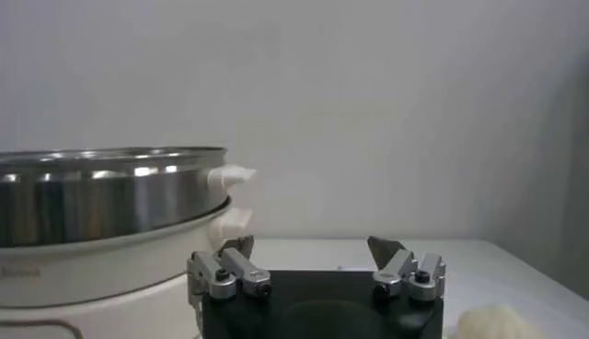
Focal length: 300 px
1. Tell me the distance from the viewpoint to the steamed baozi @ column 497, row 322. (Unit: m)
0.31 m.
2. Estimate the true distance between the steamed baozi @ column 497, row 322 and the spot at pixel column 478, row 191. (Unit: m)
That's roughly 0.43 m.
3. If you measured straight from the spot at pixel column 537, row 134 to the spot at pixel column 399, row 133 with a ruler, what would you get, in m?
I get 0.29 m.
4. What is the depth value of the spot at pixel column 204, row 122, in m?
I'd estimate 0.63 m.
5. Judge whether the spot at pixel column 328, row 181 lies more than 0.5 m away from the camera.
Yes
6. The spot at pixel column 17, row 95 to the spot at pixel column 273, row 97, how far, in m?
Somewhere around 0.52 m.
